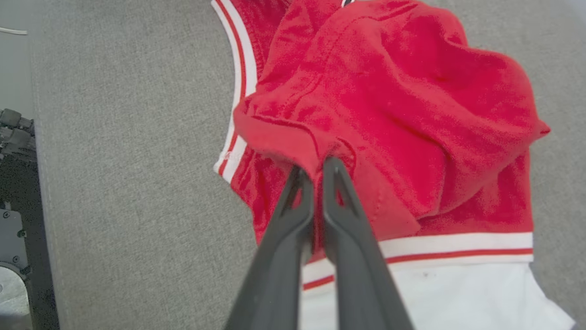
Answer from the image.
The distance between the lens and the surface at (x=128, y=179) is 0.223 meters.
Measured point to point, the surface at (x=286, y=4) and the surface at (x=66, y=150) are 0.186 meters apart.
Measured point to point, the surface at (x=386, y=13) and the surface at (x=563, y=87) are 0.179 meters apart.
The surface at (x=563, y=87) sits 0.252 meters from the camera.
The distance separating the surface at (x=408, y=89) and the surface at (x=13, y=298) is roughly 0.487 meters.
